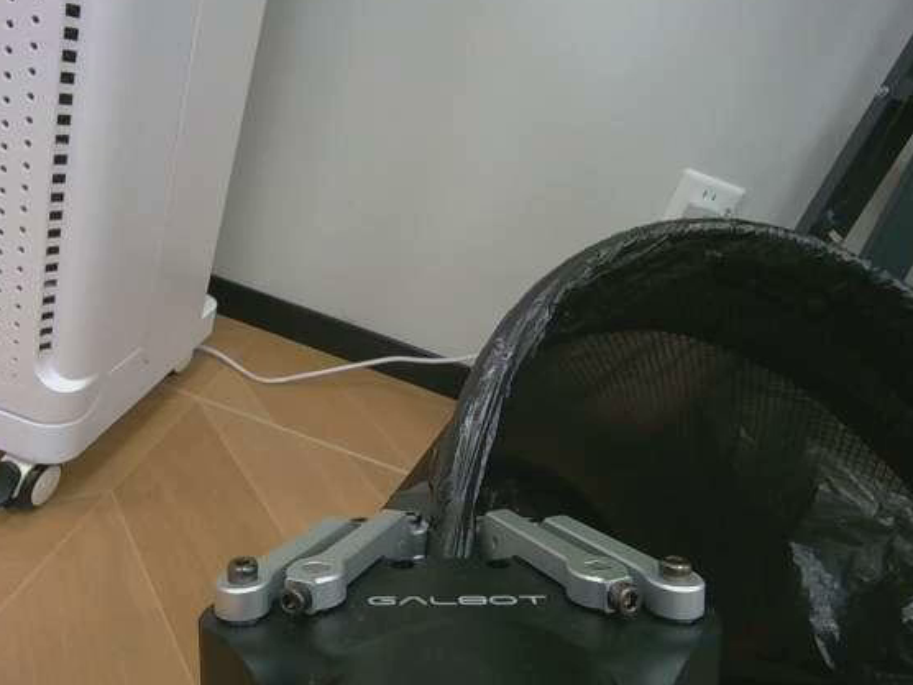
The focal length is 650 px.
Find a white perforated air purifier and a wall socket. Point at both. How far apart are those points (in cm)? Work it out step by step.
White perforated air purifier: at (59, 91), depth ~ 42.3 cm
Wall socket: at (701, 196), depth ~ 83.6 cm
Difference across the image ~ 61.4 cm
Depth difference = 83.6 - 42.3 = 41.3 cm
Distance = sqrt(difference across the image**2 + depth difference**2) = sqrt(61.4**2 + 41.3**2) = 74.0 cm
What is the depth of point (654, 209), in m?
0.862
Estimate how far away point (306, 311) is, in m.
0.991
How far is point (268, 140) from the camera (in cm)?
90.1
